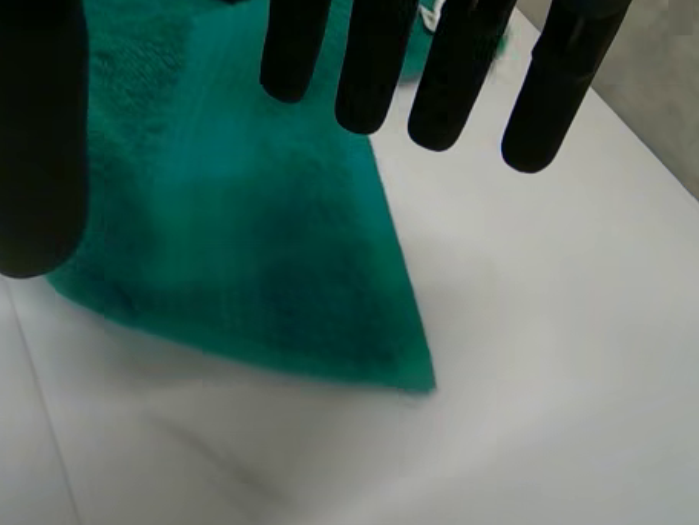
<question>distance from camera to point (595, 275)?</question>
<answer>Roughly 0.333 m from the viewpoint.</answer>
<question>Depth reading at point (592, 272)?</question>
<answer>The depth is 0.335 m.</answer>
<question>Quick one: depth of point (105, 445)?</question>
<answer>That's 0.136 m.</answer>
